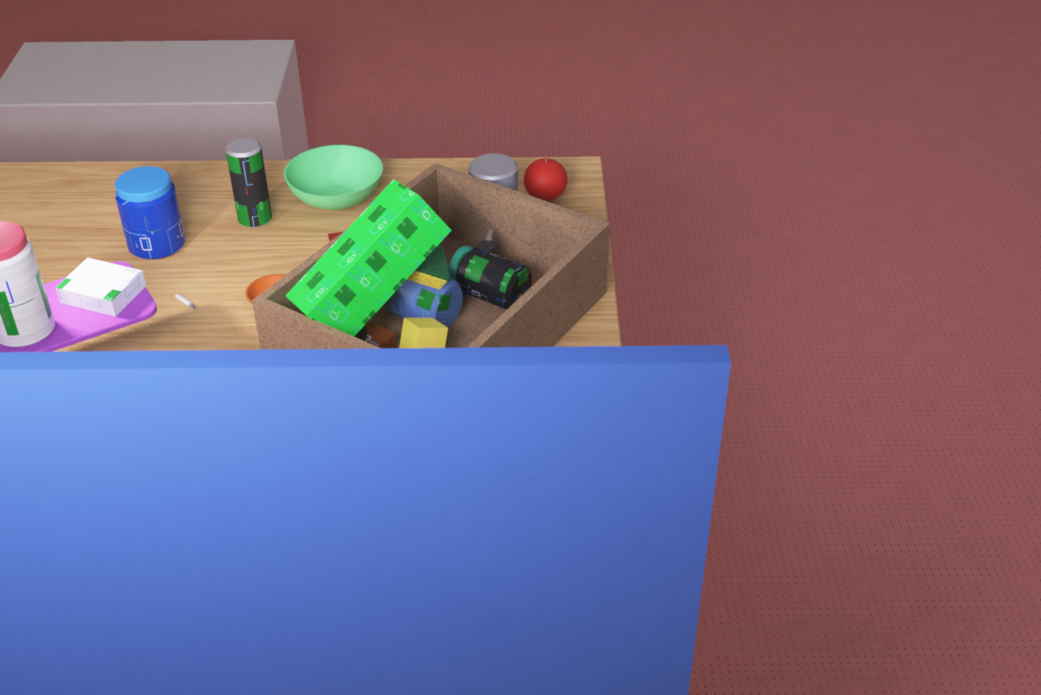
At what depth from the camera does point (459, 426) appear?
94.4cm

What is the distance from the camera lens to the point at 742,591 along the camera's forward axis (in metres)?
2.327

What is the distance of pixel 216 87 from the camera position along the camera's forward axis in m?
3.062

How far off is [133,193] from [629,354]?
1.145m

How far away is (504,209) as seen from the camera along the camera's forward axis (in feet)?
6.040

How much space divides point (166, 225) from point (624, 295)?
4.526 feet

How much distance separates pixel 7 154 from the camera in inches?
121.53

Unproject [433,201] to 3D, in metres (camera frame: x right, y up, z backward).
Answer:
(-0.131, 0.218, -1.896)

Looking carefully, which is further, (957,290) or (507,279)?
(957,290)

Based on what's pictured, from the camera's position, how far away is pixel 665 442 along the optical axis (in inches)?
37.63

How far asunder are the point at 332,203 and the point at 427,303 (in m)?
0.338

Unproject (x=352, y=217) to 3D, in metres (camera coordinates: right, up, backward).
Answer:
(-0.264, 0.204, -1.994)

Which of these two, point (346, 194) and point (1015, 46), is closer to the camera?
point (346, 194)

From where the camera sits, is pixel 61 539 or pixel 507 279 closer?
pixel 61 539

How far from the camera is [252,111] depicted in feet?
9.898

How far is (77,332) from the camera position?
156.8 centimetres

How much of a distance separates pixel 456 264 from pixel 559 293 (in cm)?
17.7

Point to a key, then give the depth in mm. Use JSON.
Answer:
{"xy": [487, 243], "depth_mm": 1812}
